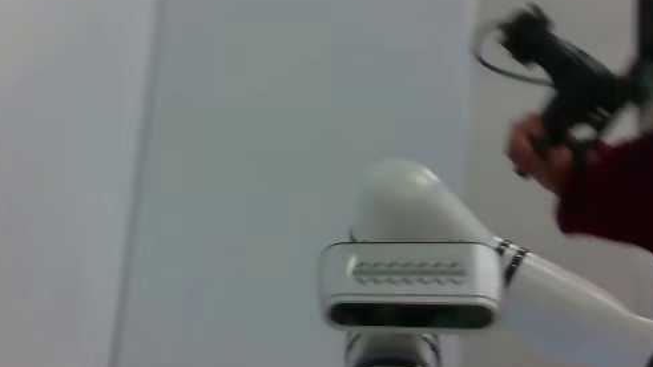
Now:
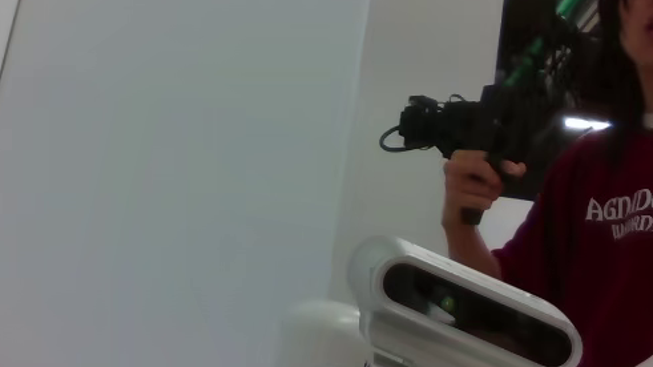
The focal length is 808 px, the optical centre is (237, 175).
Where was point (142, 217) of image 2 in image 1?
[281, 236]
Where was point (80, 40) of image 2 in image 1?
[213, 83]
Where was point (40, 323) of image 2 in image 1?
[201, 337]
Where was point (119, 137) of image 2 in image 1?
[253, 166]
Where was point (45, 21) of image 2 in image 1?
[182, 70]
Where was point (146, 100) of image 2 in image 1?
[275, 130]
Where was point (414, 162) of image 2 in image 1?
hidden
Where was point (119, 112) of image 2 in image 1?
[252, 143]
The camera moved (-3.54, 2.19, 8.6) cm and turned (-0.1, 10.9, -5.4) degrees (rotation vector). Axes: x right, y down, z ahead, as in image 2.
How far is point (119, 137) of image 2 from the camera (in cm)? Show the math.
Match in image 1: (253, 166)
Lens distortion: small
Without the rotation = (253, 166) rotated by (0.1, -10.9, 5.4) degrees = (99, 159)
Disparity in y = 159 - 137 = 22 px
Pixels from centre = 159 - 175 = -16 px
Depth = (focal length · move down - pixels from centre · move ahead) / disparity = (808 · 2.19 - (-16) · 8.6) / 22 = (1769.52 - (-137.6)) / 22 = 1907.12 / 22 = 86.7 cm
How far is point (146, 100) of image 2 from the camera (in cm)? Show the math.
Match in image 1: (275, 130)
Lens distortion: small
Without the rotation = (275, 130) rotated by (0.1, -10.9, 5.4) degrees = (125, 125)
Disparity in y = 125 - 100 = 25 px
Pixels from centre = 125 - 175 = -50 px
Depth = (focal length · move down - pixels from centre · move ahead) / disparity = (808 · 2.19 - (-50) · 8.6) / 25 = (1769.52 - (-430)) / 25 = 2199.52 / 25 = 88.0 cm
